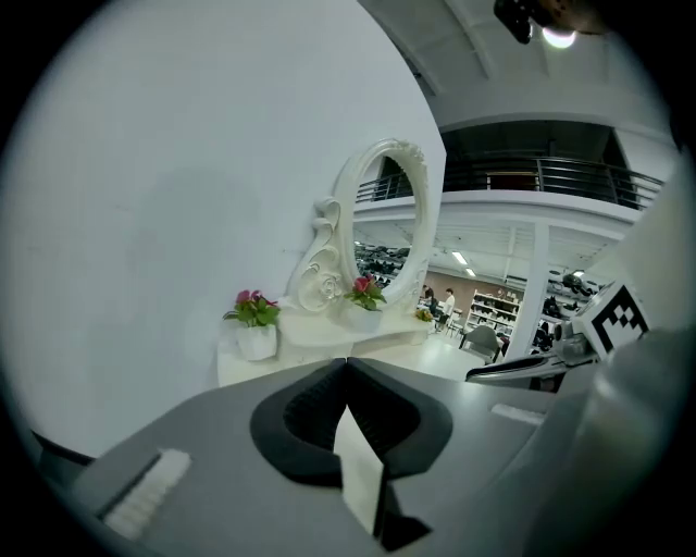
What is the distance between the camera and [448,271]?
4.55 metres

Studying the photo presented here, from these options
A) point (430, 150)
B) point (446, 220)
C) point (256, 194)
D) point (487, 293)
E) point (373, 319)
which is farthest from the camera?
point (487, 293)

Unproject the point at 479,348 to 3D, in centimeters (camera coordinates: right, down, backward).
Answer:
(167.9, 89.9, -166.9)

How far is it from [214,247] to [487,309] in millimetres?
6366

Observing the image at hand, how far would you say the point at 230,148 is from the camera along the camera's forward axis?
9.68 inches

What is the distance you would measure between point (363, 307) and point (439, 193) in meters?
0.90

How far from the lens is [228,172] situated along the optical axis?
262mm

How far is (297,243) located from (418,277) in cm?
57.6

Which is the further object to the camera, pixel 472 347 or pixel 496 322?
pixel 496 322

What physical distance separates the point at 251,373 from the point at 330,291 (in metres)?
0.26

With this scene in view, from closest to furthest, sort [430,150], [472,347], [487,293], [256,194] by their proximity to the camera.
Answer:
[256,194] → [430,150] → [472,347] → [487,293]

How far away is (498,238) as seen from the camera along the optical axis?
2.36 metres

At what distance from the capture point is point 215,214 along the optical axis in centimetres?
26.9

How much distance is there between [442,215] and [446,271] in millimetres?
2703

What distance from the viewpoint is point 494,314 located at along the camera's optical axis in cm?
412.9

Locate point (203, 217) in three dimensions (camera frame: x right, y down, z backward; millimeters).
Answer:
(-284, -122, -253)

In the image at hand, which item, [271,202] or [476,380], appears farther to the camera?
[271,202]

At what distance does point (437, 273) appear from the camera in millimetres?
4684

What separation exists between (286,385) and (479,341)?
2.34m

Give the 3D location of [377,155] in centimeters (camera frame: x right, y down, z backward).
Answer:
(9.6, -38.6, -43.8)

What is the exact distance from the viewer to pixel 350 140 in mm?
419

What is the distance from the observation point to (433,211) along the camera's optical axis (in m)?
0.81

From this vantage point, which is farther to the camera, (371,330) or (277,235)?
(371,330)
